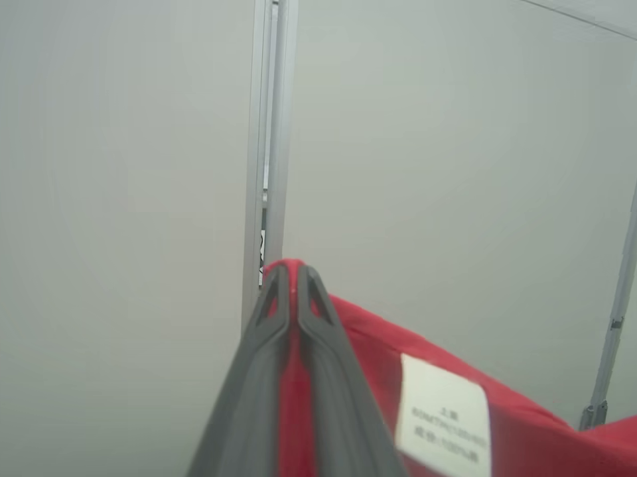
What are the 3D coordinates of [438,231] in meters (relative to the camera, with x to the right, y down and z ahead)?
(0.273, -0.015, 0.761)

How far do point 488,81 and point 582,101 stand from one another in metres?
0.291

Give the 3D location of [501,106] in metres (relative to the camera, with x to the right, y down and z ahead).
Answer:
(0.408, -0.296, 0.758)

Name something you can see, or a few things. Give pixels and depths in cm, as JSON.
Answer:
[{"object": "panel wall", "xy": [73, 199], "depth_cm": 50.6}]

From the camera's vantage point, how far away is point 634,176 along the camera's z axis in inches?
36.61

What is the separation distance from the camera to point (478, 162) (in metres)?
0.767

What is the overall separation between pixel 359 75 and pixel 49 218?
0.605 metres

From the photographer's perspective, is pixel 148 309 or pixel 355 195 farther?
pixel 355 195

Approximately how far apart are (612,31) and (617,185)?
0.389 meters

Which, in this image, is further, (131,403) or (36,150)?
(131,403)

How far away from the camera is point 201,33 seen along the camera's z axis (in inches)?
21.40

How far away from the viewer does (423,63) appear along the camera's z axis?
2.236ft

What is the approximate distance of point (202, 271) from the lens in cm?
59.3

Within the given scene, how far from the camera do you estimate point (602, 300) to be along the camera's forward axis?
0.968 meters

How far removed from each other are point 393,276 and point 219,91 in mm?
513

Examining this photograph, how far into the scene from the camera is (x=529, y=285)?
87.1 centimetres

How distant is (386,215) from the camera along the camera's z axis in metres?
0.714

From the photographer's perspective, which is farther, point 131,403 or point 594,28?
point 594,28
